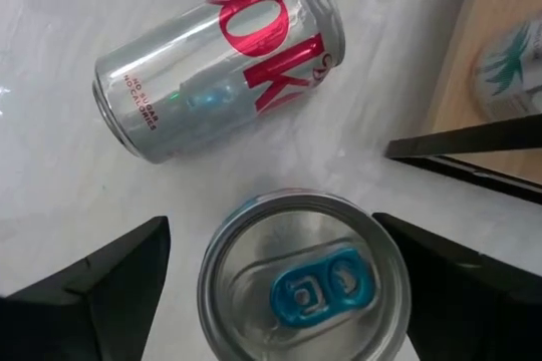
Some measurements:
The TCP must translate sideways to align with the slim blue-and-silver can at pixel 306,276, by 0.6 cm right.
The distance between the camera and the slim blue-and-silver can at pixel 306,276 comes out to 7.8 cm.
